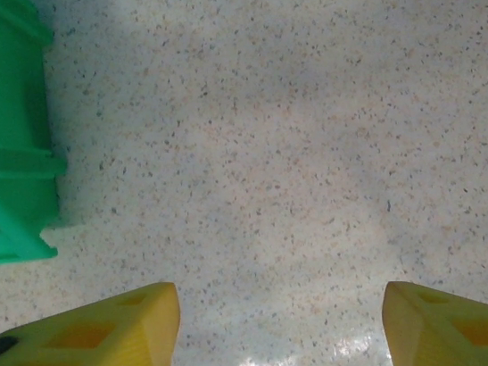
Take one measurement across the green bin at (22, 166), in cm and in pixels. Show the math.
Physical size ~ 16.1 cm
Edges: (27, 0), (27, 260)
Size in the image = 260 - 0 = 260 px
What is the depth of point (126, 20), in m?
0.244
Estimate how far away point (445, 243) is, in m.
0.249
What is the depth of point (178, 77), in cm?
24.5
